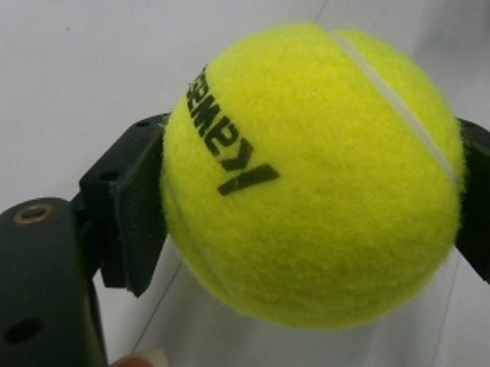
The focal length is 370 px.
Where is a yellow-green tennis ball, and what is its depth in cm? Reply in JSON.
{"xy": [313, 176], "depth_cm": 4.9}
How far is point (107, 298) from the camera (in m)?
0.112
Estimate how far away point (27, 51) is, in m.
0.134
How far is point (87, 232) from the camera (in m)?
0.072
